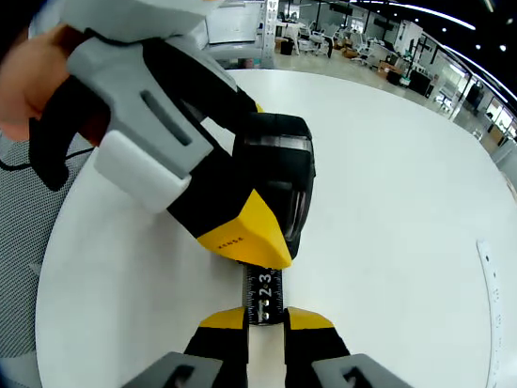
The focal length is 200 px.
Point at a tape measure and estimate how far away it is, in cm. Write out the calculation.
Location: (263, 302)
Opposite edges: (244, 294), (282, 294)
Size in the image = 282 − 244 = 38 px
True size ≈ 2.3 cm
Depth = focal length × true size / size in the image = 200 × 2.3 / 38 = 12.1 cm
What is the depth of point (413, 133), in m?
0.289
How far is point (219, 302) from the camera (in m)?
0.129
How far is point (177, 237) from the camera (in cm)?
15.3
